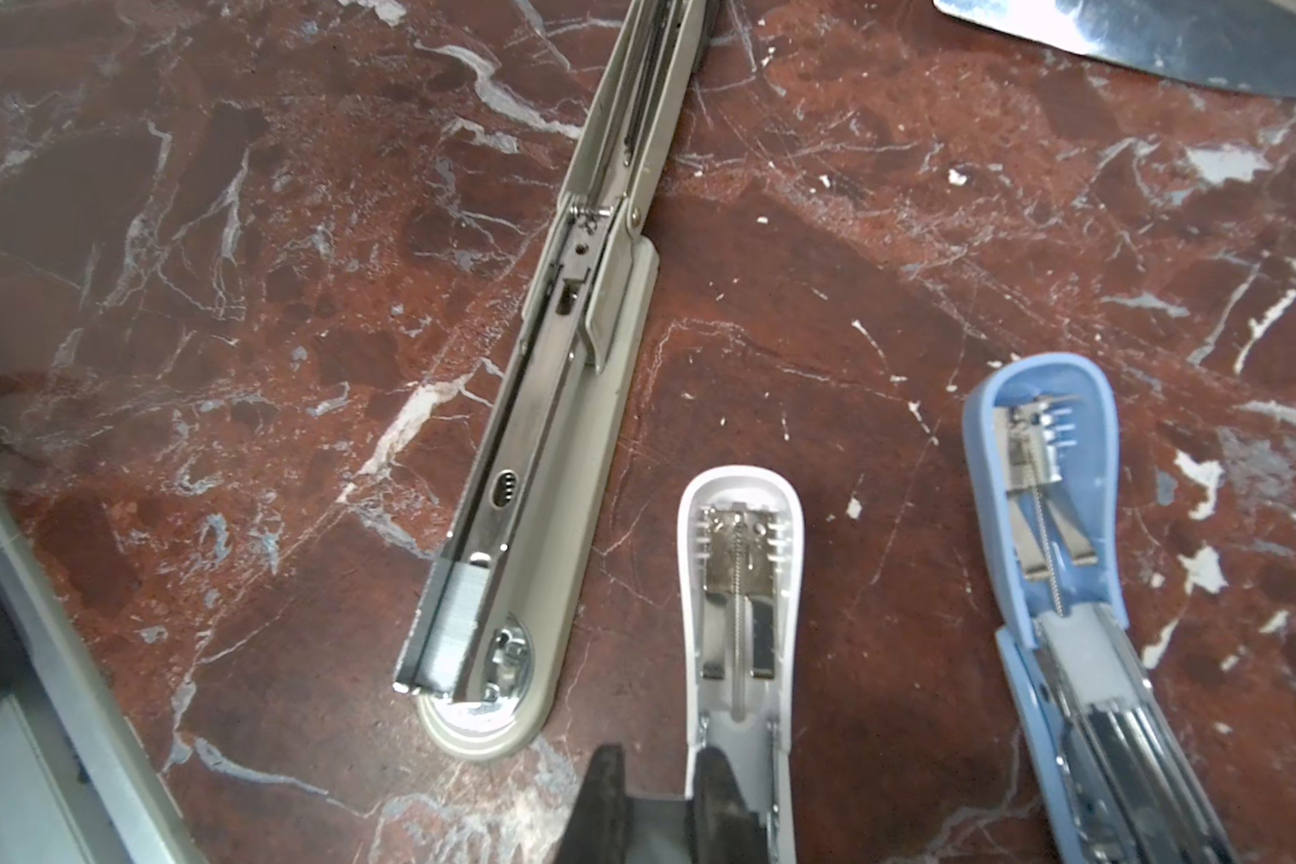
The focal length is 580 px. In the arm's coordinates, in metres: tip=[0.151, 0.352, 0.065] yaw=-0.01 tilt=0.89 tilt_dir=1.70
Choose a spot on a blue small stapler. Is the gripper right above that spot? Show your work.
Blue small stapler: pixel (1141, 839)
Spot straight below the gripper: (644, 773)
Error right in the image ≈ 0.089 m
Error up in the image ≈ -0.013 m
Image right, in the arm's axes = (cos(yaw), sin(yaw)) = (cos(-0.01), sin(-0.01)) = (1.000, -0.010)
Image up, in the arm's axes = (-sin(yaw), cos(yaw)) = (0.010, 1.000)
Move = error right · image right + error up · image up = 0.089 · (1.000, -0.010) + (-0.013) · (0.010, 1.000) = (0.089, -0.014) m
Goal = tip + move = (0.151, 0.352) + (0.089, -0.014) = (0.240, 0.338) m
Length of the move = √(0.089² + (-0.014)²) = 0.090 m
Lined up (within 0.02 m)? 0.090 ≥ 0.02, so no
